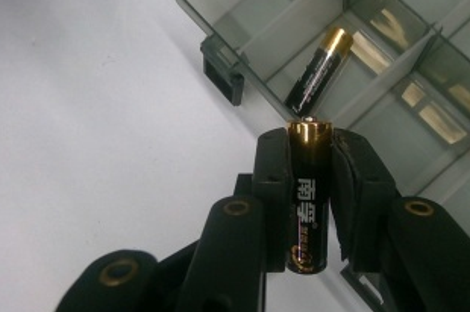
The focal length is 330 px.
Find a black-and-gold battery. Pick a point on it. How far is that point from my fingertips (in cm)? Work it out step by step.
Where the fingertips would meet: pixel (308, 167), depth ≈ 11.2 cm
Black-and-gold battery: pixel (308, 131), depth ≈ 9.2 cm
Ahead = object depth - fingertip depth = 9.2 - 11.2 = -2.0 cm
Right of the fingertips ≈ -0.2 cm
Down from the fingertips ≈ -1.1 cm
Straight-line distance = √(ahead² + right² + down²) = √((-2.0)² + (-0.2)² + (-1.1)²) = 2.3 cm
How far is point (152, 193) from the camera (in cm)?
17.9
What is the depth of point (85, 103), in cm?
19.3
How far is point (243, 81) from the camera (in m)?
0.154
